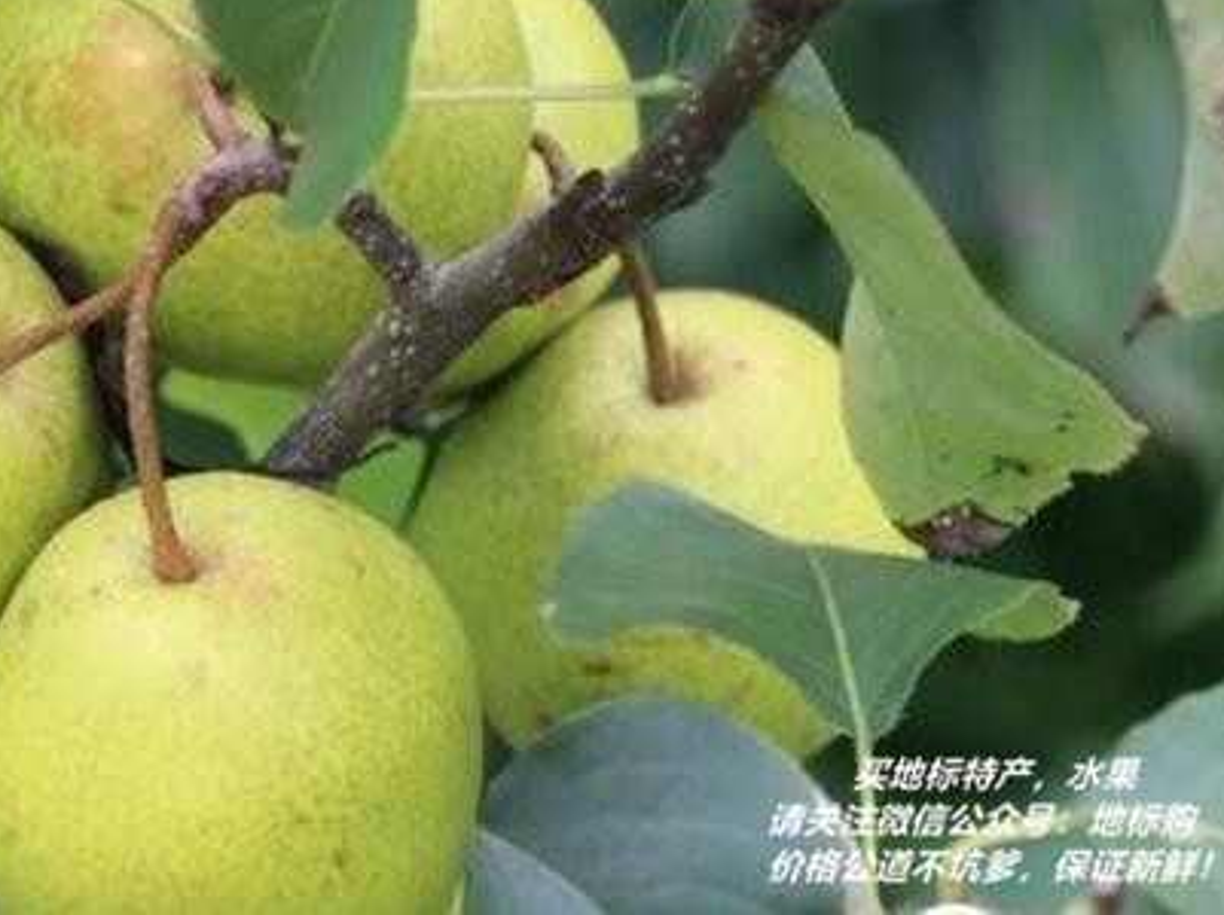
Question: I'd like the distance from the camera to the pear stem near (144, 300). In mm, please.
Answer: Depth: 861 millimeters.

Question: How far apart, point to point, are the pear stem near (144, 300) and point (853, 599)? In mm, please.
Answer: Somewhere around 112 millimeters.

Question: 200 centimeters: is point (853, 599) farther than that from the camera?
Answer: no

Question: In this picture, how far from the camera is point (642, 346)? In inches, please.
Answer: Estimated at 37 inches.

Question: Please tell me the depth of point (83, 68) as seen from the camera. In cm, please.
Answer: That's 91 centimeters.

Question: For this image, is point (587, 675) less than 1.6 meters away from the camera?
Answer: yes

